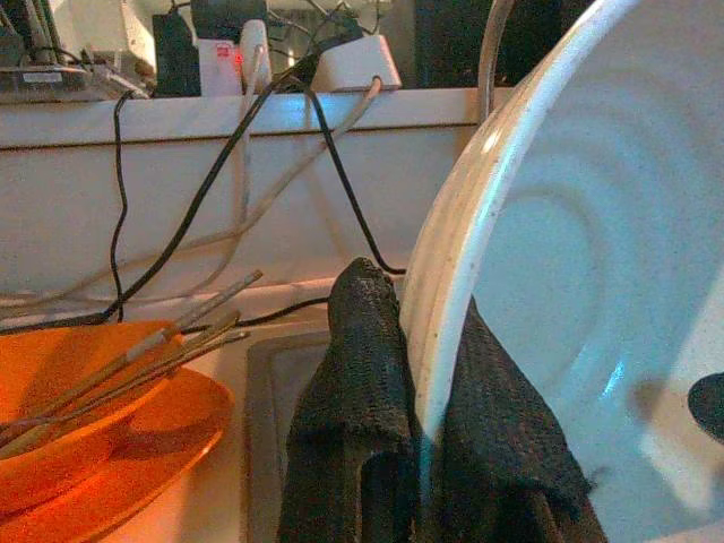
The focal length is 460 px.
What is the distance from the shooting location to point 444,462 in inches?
2.41

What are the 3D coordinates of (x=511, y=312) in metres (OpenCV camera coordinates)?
(0.044, 0.012, 0.135)

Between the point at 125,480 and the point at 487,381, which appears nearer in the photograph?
the point at 487,381

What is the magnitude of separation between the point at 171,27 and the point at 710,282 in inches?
19.92

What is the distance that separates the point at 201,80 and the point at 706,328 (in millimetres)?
482

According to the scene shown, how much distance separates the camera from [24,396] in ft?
1.043

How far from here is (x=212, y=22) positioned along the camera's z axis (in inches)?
18.19

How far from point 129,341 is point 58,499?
113 mm

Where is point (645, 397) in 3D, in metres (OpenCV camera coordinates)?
(0.098, 0.043, 0.157)

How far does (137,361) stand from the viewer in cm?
31.0

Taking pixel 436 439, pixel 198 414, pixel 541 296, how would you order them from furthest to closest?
pixel 198 414
pixel 541 296
pixel 436 439

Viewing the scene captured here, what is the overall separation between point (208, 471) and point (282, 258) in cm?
24.7

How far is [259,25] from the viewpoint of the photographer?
0.437 metres

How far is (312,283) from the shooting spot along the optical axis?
0.507 m

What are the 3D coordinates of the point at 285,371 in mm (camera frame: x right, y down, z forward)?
(-68, 86, 400)

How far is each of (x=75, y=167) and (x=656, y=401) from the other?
0.470m

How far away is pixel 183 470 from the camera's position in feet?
0.868

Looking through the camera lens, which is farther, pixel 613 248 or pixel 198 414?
pixel 198 414

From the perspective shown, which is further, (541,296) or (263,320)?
(263,320)

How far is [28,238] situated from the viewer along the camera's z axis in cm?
42.4

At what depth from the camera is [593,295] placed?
0.495 ft

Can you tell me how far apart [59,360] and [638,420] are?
0.368 m

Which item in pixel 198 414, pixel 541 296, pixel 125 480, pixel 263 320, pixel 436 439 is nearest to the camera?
pixel 436 439
